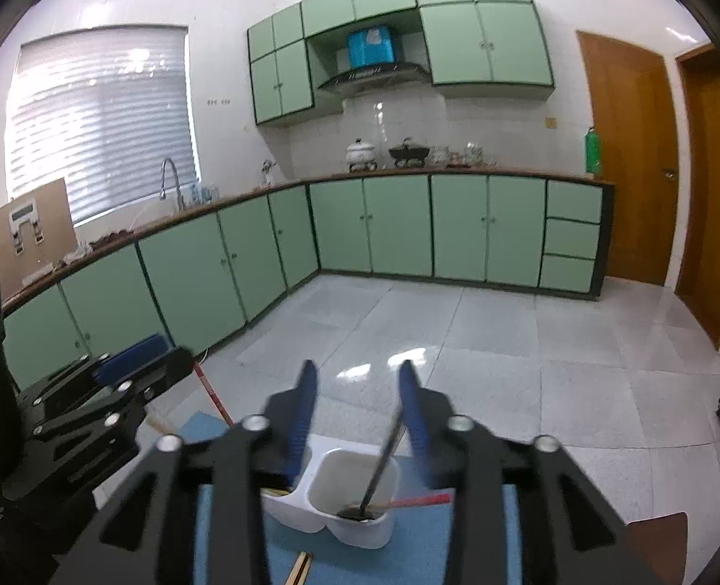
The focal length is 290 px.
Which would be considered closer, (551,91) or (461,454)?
(461,454)

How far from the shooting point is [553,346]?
3.855 feet

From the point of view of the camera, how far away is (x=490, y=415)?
922mm

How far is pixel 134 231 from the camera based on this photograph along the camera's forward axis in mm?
1060

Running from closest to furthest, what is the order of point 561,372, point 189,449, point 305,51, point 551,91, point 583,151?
point 189,449 → point 561,372 → point 551,91 → point 583,151 → point 305,51

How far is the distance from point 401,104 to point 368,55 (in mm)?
483

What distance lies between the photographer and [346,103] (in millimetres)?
2114

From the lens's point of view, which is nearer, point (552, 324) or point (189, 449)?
point (189, 449)

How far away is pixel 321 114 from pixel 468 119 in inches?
47.46

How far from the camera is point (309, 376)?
0.340ft

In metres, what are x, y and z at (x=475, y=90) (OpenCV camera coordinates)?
(0.749, -1.316, 1.455)

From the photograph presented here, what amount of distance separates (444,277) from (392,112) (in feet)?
4.446

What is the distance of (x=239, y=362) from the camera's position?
138.8cm

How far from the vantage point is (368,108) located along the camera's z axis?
2.058 meters

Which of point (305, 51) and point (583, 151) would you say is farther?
point (305, 51)

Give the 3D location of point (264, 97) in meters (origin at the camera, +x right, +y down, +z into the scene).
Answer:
(-0.789, -1.630, 1.948)

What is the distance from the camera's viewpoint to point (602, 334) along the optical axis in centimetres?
115.9

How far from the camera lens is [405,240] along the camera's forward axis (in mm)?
1921

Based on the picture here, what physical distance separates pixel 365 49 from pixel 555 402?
2.420 metres

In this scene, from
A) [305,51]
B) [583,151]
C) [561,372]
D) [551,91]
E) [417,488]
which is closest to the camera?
[417,488]

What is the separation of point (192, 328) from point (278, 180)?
5.281 ft

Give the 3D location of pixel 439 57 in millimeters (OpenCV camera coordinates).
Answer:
(486, -1446, 1313)

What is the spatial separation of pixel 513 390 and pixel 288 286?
1.550m
